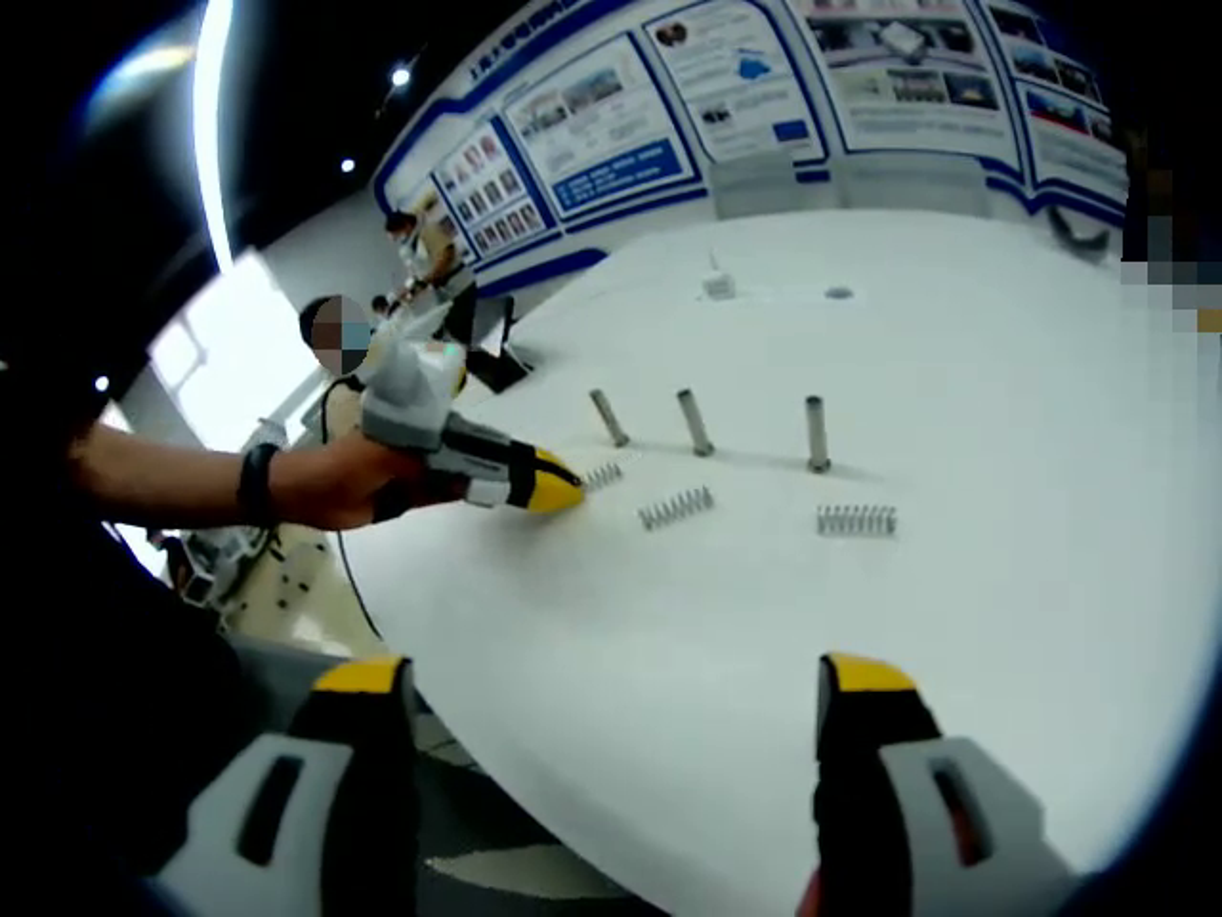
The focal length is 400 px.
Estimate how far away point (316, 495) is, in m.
0.227
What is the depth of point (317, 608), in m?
1.735
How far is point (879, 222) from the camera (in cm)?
58.8
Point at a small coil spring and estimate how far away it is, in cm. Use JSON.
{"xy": [694, 501], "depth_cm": 27.7}
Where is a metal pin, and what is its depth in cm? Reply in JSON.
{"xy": [701, 447], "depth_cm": 30.9}
